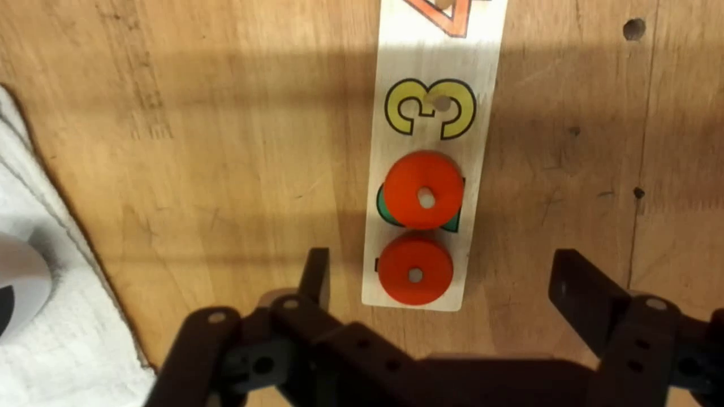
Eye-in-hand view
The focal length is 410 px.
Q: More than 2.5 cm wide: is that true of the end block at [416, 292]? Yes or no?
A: yes
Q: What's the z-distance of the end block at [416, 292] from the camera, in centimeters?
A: 20.6 cm
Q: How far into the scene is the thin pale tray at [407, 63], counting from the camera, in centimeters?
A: 19.4 cm
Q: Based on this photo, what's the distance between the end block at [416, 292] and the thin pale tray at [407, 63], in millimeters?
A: 111 mm
